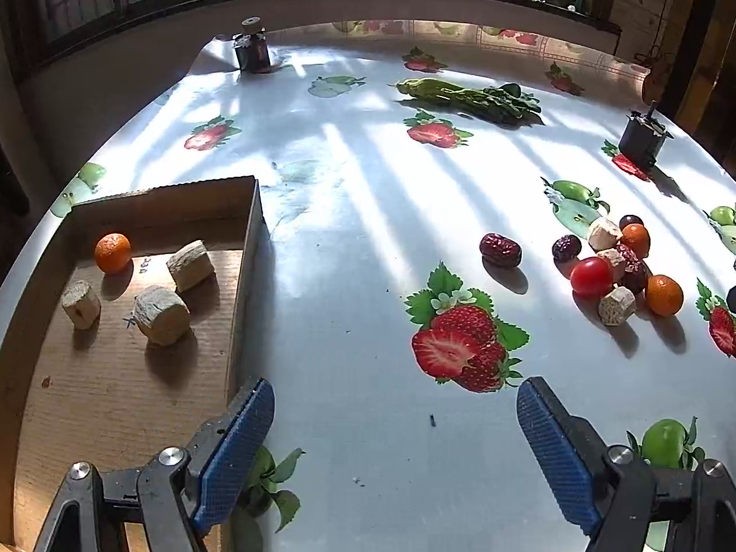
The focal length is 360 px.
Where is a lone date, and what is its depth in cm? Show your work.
Position in the image: (500, 249)
Endpoints: (479, 244), (521, 259)
Apparent span = sqrt((521 - 479)**2 + (259 - 244)**2) = 45 px
Physical span ~ 3.2 cm
Distance = focal length * physical span / apparent span = 360 * 3.2 / 45 = 25.6 cm
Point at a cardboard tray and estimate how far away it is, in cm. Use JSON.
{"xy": [123, 397], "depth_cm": 17.0}
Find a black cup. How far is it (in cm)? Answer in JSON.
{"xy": [640, 139], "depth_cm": 37.0}
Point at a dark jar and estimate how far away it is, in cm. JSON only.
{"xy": [253, 48], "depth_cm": 48.4}
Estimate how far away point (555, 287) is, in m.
0.25
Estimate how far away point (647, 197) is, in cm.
34.2
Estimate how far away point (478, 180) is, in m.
0.32
